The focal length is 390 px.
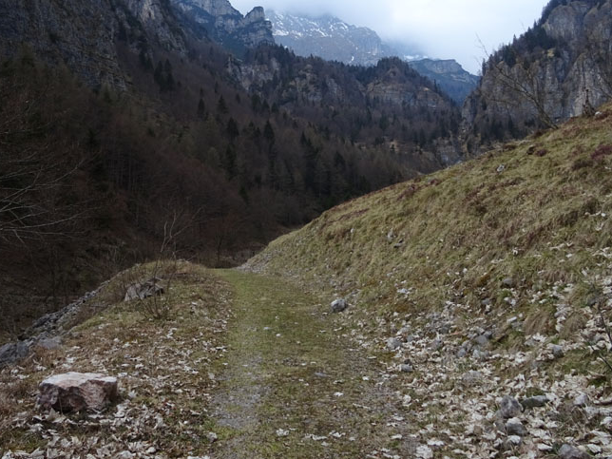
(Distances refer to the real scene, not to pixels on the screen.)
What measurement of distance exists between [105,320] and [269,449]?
10819mm

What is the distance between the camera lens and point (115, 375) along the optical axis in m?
8.95

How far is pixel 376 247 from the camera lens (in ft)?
72.9

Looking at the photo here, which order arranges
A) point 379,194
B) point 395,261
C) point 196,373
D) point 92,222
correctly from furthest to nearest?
point 92,222
point 379,194
point 395,261
point 196,373

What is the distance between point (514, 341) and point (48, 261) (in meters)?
35.5

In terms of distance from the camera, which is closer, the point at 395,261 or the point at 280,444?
the point at 280,444

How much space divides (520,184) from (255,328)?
1241cm

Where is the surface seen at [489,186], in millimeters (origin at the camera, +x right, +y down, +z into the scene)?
(8427, -1981, 18328)

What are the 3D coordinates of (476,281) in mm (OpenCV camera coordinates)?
(5311, 1623, 12542)

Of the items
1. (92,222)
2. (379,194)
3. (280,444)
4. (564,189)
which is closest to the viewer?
(280,444)

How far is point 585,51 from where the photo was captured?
40.2m

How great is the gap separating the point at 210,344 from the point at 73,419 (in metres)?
6.07

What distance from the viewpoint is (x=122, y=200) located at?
65168 millimetres

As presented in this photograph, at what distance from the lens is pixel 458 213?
1807 centimetres

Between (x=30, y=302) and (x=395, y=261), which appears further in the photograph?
(x=30, y=302)

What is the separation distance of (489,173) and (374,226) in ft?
23.9

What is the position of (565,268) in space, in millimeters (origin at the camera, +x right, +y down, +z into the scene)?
(6584, 980, 10272)

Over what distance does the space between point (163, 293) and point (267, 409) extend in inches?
506

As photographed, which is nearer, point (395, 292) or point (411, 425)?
point (411, 425)

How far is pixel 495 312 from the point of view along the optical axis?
10735 mm

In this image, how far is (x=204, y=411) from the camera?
793 cm

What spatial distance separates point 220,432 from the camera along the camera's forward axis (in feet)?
23.5

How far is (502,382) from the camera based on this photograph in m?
8.13
